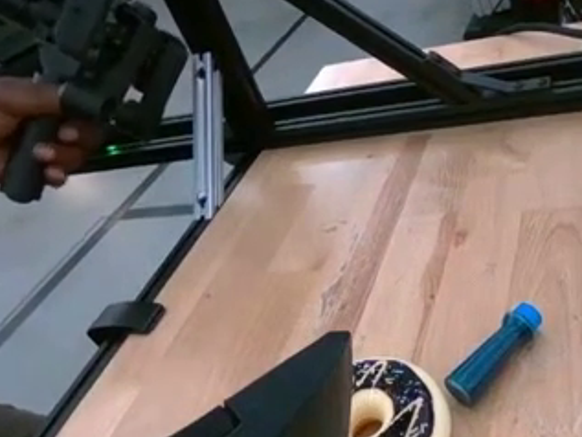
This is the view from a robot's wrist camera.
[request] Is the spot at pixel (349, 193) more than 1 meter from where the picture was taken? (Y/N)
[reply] N
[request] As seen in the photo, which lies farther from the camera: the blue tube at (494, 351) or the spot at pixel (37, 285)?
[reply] The spot at pixel (37, 285)
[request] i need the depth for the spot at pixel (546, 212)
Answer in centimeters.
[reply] Approximately 38.3 centimeters
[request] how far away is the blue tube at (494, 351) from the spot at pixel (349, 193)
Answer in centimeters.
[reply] Approximately 23.1 centimeters
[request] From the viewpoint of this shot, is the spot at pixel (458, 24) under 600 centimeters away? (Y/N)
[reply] Y
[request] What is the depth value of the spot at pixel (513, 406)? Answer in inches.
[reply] Approximately 11.0 inches
